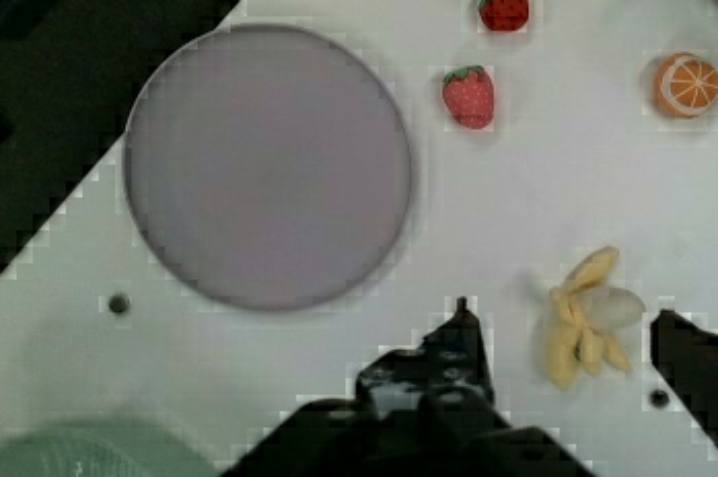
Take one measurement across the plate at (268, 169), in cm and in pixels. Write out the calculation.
Physical size ≈ 25.1 cm
Edge pixels: (268, 25), (268, 309)
Size in the image = 309 - 25 = 284 px
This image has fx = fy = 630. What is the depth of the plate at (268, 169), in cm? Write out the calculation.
Distance = focal length * physical size / size in the image = 630 * 25.1 / 284 = 55.7 cm
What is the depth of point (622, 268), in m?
0.587
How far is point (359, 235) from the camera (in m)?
0.568
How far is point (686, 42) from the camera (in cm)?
59.7
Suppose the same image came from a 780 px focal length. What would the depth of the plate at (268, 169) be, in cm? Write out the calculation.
Distance = focal length * physical size / size in the image = 780 * 25.1 / 284 = 68.9 cm
